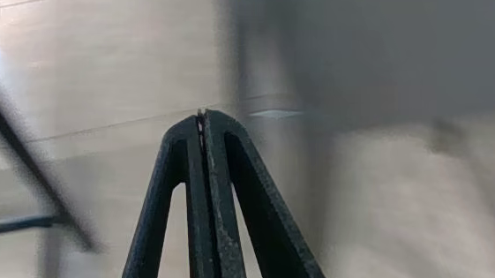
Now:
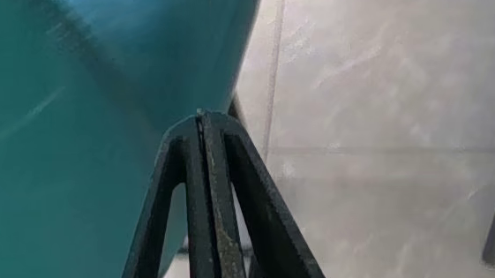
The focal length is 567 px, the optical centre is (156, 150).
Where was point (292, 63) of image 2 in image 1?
[78, 57]
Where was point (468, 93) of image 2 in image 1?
[217, 61]
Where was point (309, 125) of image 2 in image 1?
[97, 108]
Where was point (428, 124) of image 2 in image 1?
[190, 91]
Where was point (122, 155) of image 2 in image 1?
out of view
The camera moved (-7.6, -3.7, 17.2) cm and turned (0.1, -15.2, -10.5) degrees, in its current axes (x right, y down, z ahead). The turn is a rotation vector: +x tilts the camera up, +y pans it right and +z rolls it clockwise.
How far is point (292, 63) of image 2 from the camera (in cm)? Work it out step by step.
In image 1: (78, 57)
Lens distortion: small
Corrected for the turn = (78, 57) rotated by (-0.1, 15.2, 10.5) degrees = (247, 59)
Parallax in x = 247 - 292 = -45 px
Pixels from centre = 247 - 156 = 91 px
Depth = (focal length * move right - pixels from centre * move ahead) / parallax = (567 * (-7.6) - 91 * 17.2) / (-45) = (-4309.2 - 1565.2) / (-45) = -5874.4 / (-45) = 130.5 cm
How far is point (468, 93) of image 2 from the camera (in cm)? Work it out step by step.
In image 1: (217, 61)
Lens distortion: small
Corrected for the turn = (217, 61) rotated by (-0.1, 15.2, 10.5) degrees = (393, 84)
Parallax in x = 393 - 468 = -75 px
Pixels from centre = 393 - 156 = 237 px
Depth = (focal length * move right - pixels from centre * move ahead) / parallax = (567 * (-7.6) - 237 * 17.2) / (-75) = (-4309.2 - 4076.4) / (-75) = -8385.6 / (-75) = 111.8 cm
